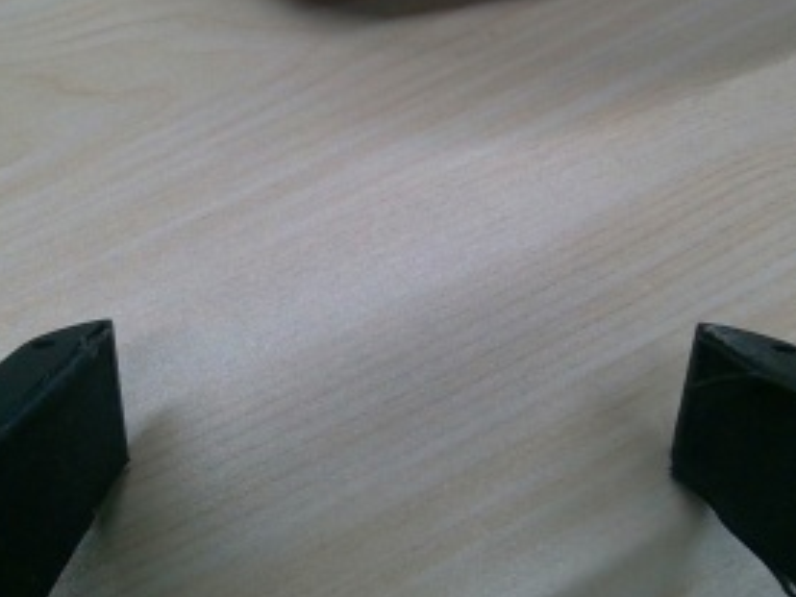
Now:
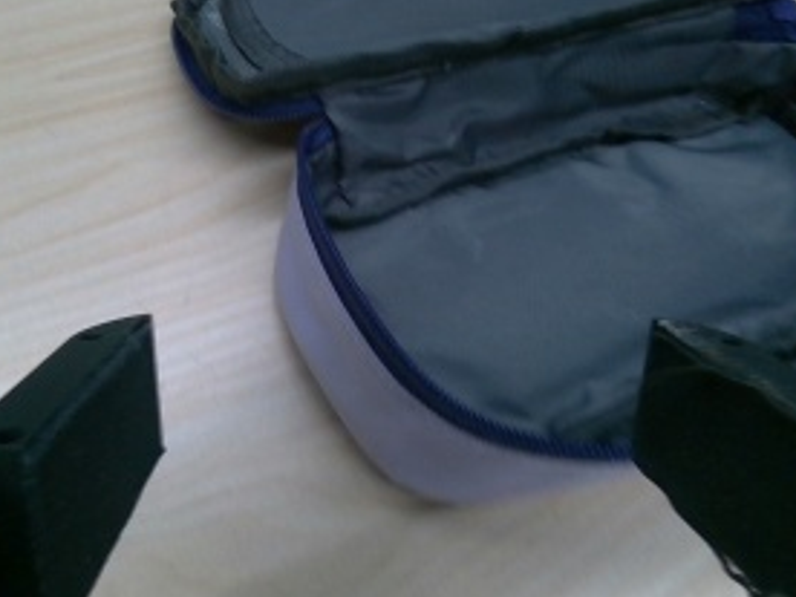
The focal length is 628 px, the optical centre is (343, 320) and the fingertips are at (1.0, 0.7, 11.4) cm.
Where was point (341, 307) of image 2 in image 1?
out of view
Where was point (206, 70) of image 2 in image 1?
out of view
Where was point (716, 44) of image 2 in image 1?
out of view
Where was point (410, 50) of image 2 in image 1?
out of view
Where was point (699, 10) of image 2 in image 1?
out of view
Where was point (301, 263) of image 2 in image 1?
out of view
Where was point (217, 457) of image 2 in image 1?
[114, 0]
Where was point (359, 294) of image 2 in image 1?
out of view
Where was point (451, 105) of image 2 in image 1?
out of view
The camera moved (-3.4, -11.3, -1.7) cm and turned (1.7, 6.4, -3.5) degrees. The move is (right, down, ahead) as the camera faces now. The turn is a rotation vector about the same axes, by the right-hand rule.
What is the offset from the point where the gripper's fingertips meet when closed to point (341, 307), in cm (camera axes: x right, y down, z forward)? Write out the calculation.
Same point in image 1: out of view, so can't triangulate
Depth by eye ≈ 14.5 cm
Right of the camera = (x - centre x) * depth / focal length = (341 - 343) * 14.5 / 628 = 0.0 cm
Down from the camera = (y - centre y) * depth / focal length = (307 - 320) * 14.5 / 628 = -0.3 cm
From the fingertips = (right, down, depth) - fingertips = (0.0, -0.3, 14.5) - (1.0, 0.7, 11.4) = (-1.0, -1.0, 3.1) cm
Between the fingers? no
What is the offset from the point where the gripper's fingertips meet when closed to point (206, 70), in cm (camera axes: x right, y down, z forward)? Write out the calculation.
Same point in image 1: out of view, so can't triangulate
Depth by eye ≈ 20.1 cm
Right of the camera = (x - centre x) * depth / focal length = (206 - 343) * 20.1 / 628 = -4.4 cm
Down from the camera = (y - centre y) * depth / focal length = (70 - 320) * 20.1 / 628 = -8.0 cm
From the fingertips = (right, down, depth) - fingertips = (-4.4, -8.0, 20.1) - (1.0, 0.7, 11.4) = (-5.4, -8.7, 8.7) cm
Between the fingers? no
